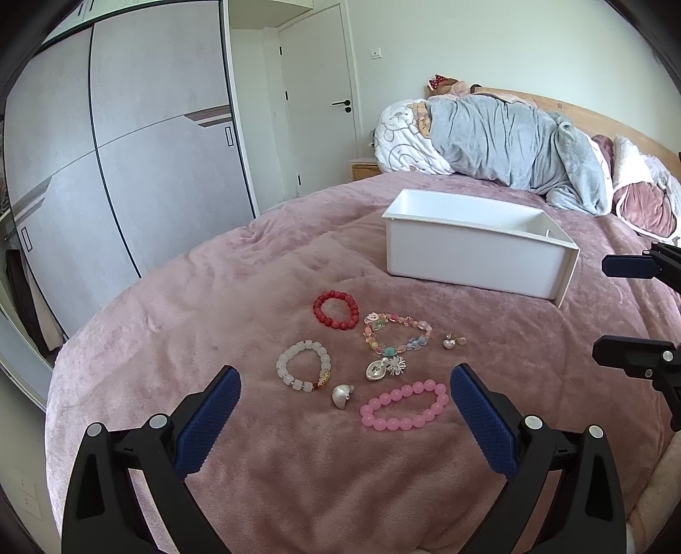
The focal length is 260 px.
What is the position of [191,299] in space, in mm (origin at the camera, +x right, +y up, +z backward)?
(-243, -9, -371)

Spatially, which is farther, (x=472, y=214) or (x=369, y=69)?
(x=369, y=69)

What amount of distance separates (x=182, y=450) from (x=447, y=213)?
1.675 feet

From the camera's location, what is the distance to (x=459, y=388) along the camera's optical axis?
100mm

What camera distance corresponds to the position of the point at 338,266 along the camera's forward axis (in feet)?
1.37

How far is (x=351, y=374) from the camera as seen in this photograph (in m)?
0.27

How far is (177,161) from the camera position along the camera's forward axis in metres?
1.18

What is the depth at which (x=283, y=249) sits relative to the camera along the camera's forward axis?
47.7cm

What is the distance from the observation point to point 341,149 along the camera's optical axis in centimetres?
206.6

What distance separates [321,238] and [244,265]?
157 mm

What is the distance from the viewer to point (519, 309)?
0.30 meters

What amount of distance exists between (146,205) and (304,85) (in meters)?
1.79

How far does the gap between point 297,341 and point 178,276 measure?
0.968ft

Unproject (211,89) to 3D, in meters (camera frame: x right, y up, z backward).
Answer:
(-0.834, 1.300, -1.118)

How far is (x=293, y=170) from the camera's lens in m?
2.54

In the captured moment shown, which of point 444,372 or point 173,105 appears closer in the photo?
point 444,372

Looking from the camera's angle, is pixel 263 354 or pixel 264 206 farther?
pixel 264 206
